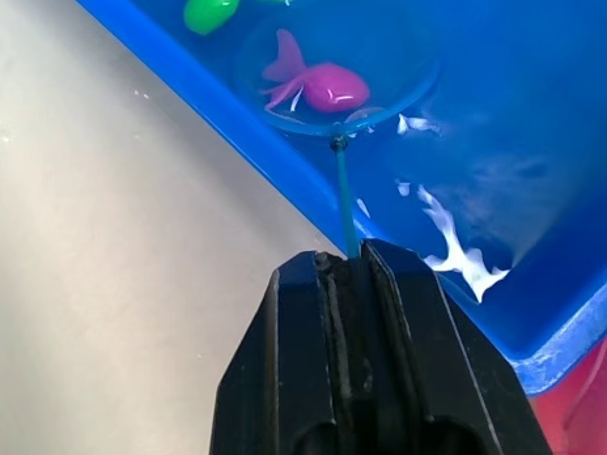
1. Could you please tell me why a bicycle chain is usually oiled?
Oil reduces friction and wear and helps keep the chain from rusting.
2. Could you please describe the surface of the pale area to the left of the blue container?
It looks smooth and plain, with a soft sheen and a few tiny bright specks.
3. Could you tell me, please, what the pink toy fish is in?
The water in the blue container
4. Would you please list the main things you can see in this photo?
I can see a black gripper holding a thin blue-green handle with a hoop, a pink toy fish, part of a green object, a blue container of water, a pale surface and something red in the corner.
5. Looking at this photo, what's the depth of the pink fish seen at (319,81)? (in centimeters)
18.0cm
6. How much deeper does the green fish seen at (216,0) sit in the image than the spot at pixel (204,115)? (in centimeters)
3.7cm
